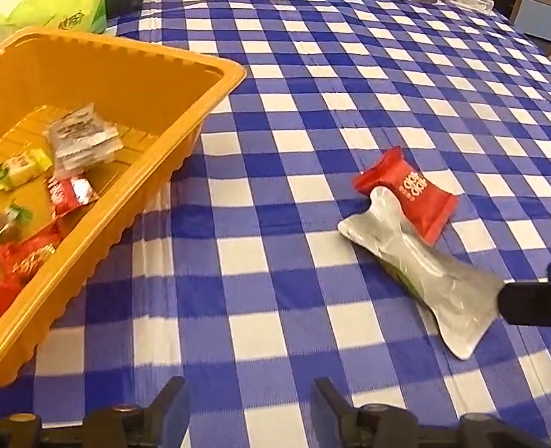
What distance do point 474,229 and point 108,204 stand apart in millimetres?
248

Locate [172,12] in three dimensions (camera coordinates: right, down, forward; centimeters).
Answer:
(-11.7, -25.2, 50.4)

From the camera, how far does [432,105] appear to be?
434 millimetres

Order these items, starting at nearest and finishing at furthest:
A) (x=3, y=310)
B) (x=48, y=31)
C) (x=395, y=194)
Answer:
(x=3, y=310), (x=395, y=194), (x=48, y=31)

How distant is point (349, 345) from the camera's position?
0.814 ft

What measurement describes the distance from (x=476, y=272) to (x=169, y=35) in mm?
386

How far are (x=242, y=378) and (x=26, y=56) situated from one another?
1.031 feet

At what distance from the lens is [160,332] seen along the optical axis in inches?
9.38

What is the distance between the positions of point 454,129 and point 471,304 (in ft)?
0.694

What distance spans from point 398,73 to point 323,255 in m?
0.274

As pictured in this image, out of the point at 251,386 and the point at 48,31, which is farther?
the point at 48,31

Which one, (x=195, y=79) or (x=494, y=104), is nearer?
(x=195, y=79)

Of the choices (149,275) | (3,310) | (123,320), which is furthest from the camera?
(149,275)

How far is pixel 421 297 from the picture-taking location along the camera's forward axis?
0.262 meters

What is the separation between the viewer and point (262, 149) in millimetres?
353

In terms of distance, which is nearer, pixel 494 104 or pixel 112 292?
pixel 112 292

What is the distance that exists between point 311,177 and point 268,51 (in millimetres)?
200

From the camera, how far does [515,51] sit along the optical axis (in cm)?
59.5

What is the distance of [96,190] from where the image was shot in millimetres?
302

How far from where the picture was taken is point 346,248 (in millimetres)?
294

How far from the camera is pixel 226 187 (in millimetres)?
319

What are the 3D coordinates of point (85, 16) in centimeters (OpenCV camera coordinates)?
(-18.8, -21.5, 41.4)

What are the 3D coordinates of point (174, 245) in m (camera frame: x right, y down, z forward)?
(-0.061, 0.013, 0.279)
